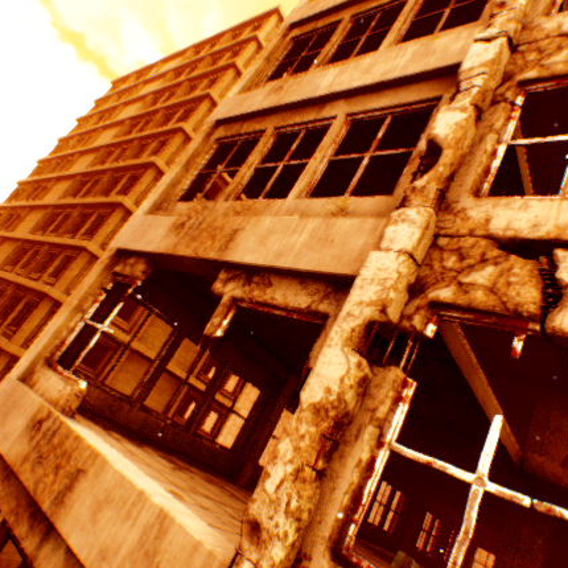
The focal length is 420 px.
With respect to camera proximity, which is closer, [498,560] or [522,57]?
[522,57]

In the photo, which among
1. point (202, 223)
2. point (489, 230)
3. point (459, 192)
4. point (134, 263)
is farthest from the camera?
point (134, 263)

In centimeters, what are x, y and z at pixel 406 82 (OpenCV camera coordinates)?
(155, -255, 528)

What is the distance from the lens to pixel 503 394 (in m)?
12.1

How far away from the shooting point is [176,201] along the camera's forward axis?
23.5ft

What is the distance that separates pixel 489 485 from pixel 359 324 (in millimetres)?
1342

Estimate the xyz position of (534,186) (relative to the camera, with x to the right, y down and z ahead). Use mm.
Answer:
(5834, -2270, 9653)

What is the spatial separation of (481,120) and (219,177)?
82.3 ft

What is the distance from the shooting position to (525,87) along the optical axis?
4220 millimetres

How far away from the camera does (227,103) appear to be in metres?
8.02

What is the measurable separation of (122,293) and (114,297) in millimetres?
173

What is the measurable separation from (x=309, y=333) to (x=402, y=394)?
3.71 metres

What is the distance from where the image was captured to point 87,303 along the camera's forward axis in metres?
6.51

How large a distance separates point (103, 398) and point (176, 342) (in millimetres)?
1493

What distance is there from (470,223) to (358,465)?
7.03 ft

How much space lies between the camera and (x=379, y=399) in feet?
9.98

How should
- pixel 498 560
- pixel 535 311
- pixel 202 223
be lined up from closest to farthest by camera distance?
1. pixel 535 311
2. pixel 202 223
3. pixel 498 560

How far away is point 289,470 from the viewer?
2.88 meters

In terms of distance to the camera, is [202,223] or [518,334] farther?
[202,223]

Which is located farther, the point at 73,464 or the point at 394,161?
the point at 394,161

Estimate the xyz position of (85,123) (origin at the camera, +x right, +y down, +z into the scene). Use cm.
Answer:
(-1993, -1616, 4306)

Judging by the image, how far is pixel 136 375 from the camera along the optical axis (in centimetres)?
2522

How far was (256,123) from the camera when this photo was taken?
7074 millimetres
